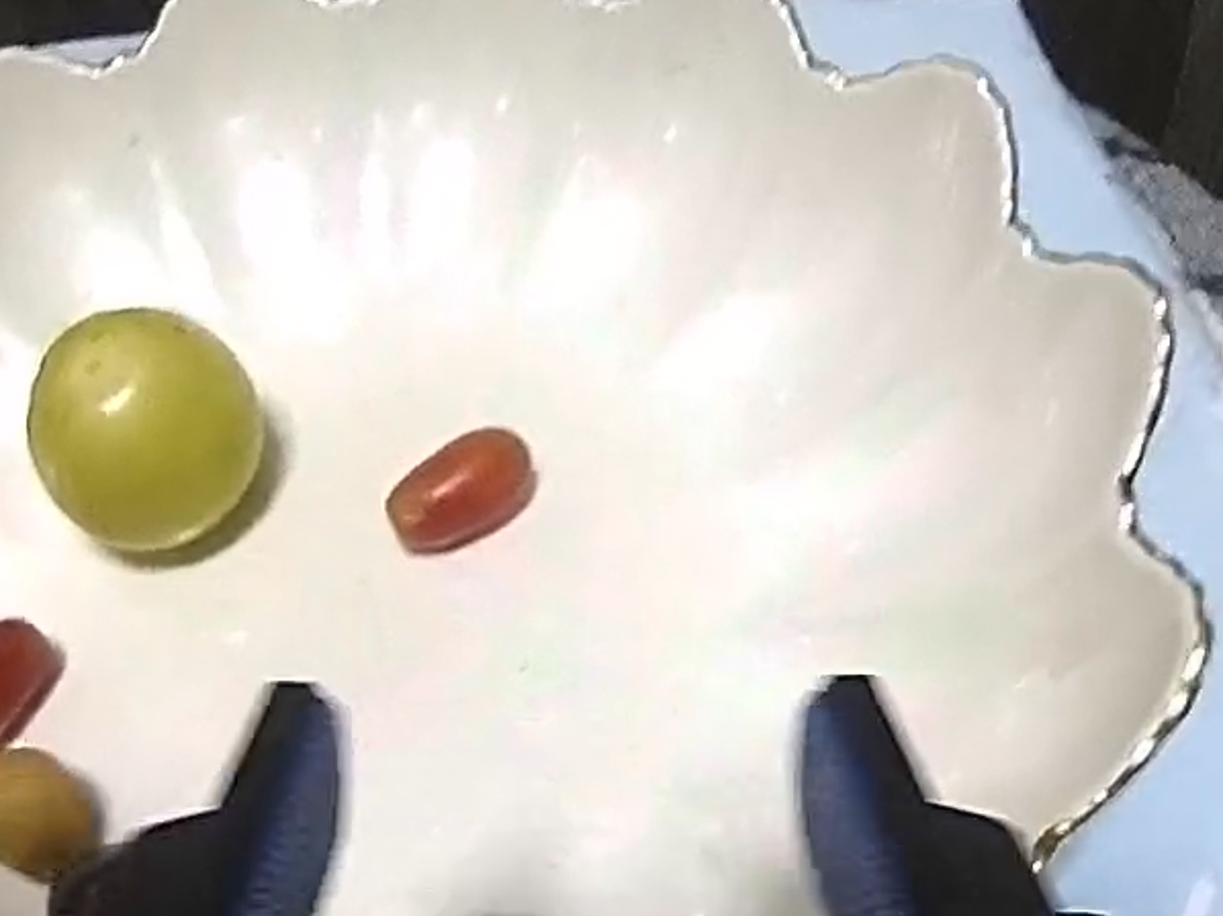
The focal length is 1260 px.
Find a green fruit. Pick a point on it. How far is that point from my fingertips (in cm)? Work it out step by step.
Where the fingertips would meet: at (579, 726), depth ≈ 12.9 cm
Green fruit: at (144, 424), depth ≈ 22.6 cm
Forward = object depth - fingertip depth = 22.6 - 12.9 = 9.7 cm
Right of the fingertips ≈ -8.0 cm
Down from the fingertips ≈ -2.8 cm
Distance = √(forward² + right² + down²) = √(9.7² + (-8.0)² + (-2.8)²) = 12.9 cm
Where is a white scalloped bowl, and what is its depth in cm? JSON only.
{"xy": [827, 424], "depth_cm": 24.2}
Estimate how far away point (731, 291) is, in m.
0.264
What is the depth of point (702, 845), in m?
0.196
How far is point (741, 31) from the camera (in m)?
0.259
